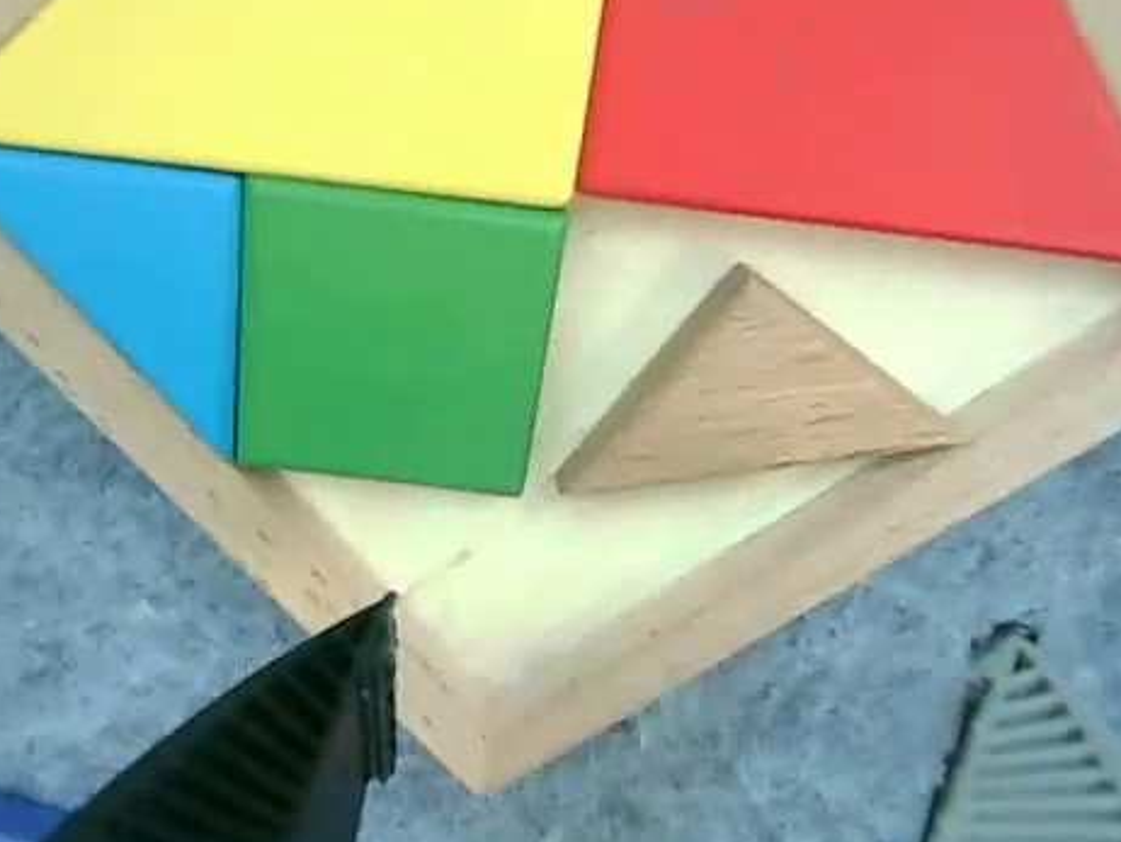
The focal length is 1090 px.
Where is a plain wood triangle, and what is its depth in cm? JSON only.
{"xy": [760, 387], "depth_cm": 12.7}
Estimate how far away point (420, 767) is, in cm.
16.7
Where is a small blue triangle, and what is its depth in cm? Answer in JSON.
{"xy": [122, 270], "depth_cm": 12.3}
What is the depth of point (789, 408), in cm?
12.9
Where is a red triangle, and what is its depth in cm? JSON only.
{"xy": [840, 35], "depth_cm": 10.7}
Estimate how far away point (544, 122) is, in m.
0.112
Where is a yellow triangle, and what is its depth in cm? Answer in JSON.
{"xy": [328, 25], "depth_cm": 11.0}
